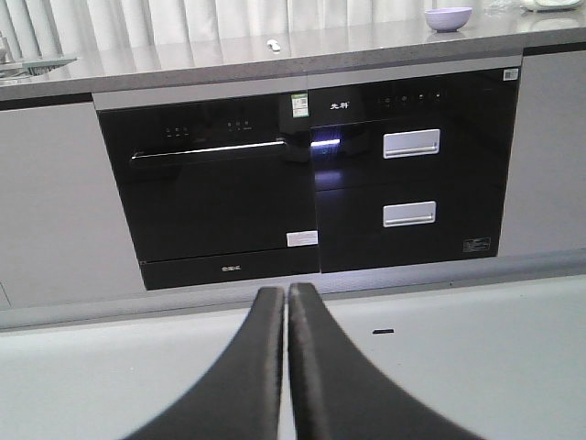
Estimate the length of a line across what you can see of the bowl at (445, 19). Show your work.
True span ~ 12.3 cm
Opposite edges: (426, 19), (468, 19)
Span in pixels = 468 - 426 = 42 px
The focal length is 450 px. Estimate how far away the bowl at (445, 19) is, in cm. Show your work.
Depth = focal length * true span / span in pixels = 450 * 12.3 / 42 = 131.8 cm
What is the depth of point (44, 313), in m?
1.551
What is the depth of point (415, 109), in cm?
129.0
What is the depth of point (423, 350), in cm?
132.4
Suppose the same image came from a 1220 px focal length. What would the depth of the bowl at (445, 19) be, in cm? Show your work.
Depth = focal length * true span / span in pixels = 1220 * 12.3 / 42 = 357.3 cm
